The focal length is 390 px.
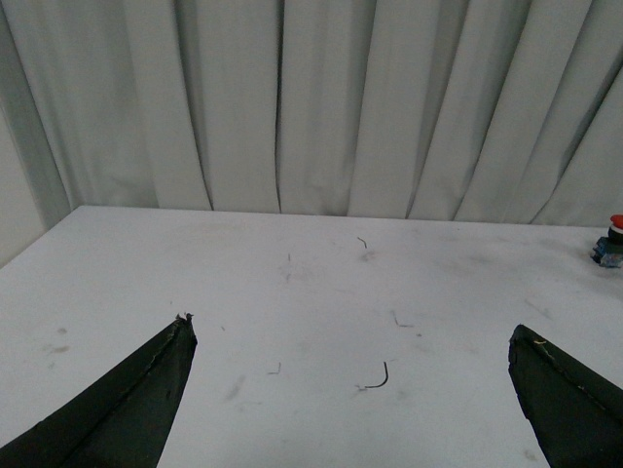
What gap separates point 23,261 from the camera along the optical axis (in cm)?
55.9

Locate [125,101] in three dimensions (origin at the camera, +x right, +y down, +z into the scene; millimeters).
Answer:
(-287, -211, 592)

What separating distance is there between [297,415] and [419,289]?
0.257m

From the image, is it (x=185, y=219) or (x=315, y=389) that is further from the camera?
(x=185, y=219)

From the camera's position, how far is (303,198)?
68.3cm

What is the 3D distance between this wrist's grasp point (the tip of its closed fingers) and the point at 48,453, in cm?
6.6

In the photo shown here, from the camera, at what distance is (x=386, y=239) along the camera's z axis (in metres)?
0.647

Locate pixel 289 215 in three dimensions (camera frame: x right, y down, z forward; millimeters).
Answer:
(-41, -42, 700)

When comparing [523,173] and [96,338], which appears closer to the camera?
[96,338]

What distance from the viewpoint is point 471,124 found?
593 millimetres

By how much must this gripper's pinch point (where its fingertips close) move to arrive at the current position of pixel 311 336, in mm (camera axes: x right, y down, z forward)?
(-9, 92, 351)

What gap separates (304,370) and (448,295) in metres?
0.235

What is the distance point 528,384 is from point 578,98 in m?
0.620

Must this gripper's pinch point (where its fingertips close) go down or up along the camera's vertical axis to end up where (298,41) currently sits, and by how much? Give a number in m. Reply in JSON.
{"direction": "up", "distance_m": 0.291}

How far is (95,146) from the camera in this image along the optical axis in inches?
24.82

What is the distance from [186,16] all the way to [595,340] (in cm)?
66.8

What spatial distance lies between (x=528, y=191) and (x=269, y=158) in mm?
442

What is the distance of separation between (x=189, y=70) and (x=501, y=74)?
45.3cm

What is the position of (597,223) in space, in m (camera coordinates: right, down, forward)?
(0.520, -0.029, 0.700)

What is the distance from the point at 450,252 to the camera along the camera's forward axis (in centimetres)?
62.0

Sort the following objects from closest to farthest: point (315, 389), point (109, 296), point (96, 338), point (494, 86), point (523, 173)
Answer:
point (315, 389)
point (96, 338)
point (109, 296)
point (494, 86)
point (523, 173)

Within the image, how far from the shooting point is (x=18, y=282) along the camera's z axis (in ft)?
1.709

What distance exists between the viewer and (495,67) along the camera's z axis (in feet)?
1.806

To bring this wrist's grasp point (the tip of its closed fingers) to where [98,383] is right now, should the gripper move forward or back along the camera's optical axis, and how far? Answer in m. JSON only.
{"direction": "back", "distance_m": 0.028}

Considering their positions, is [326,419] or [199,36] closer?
[326,419]

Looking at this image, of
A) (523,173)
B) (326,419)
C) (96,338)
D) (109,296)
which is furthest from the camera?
(523,173)

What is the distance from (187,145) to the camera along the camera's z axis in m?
0.615
